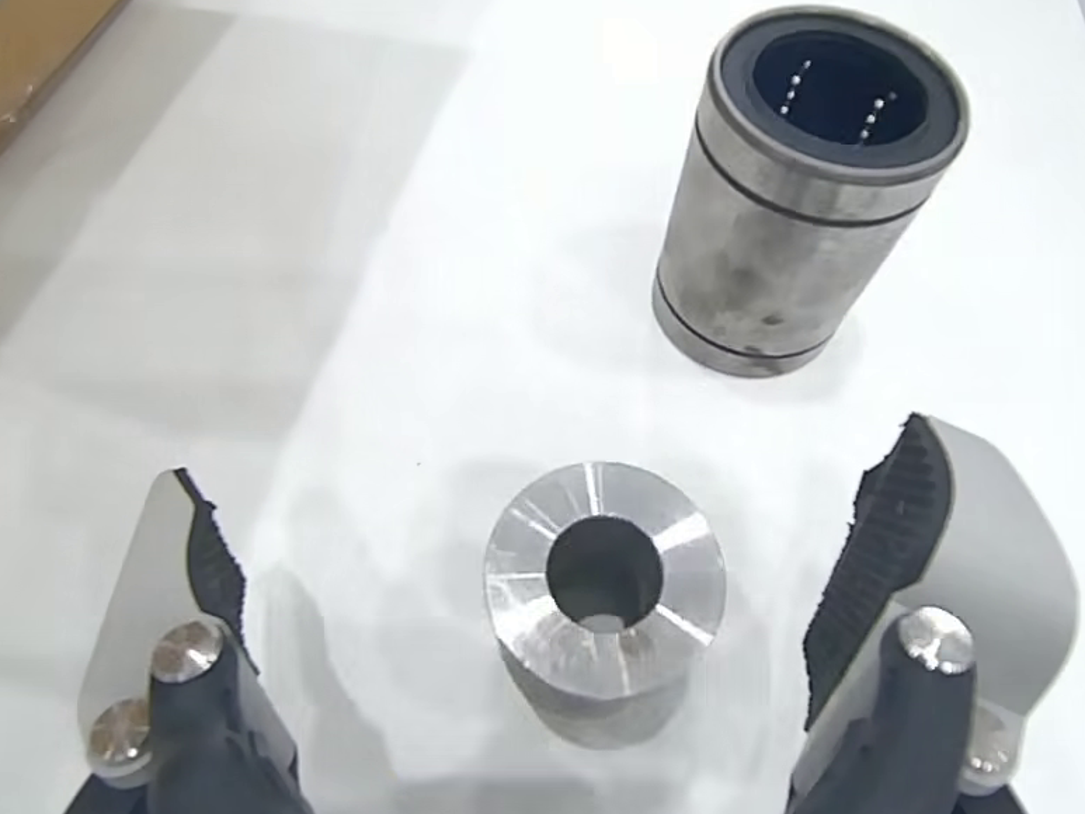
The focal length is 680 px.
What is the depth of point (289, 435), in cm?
16.6
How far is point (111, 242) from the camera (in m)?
0.19
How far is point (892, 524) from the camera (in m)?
0.09
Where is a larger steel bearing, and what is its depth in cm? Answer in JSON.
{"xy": [813, 188], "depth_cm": 12.0}
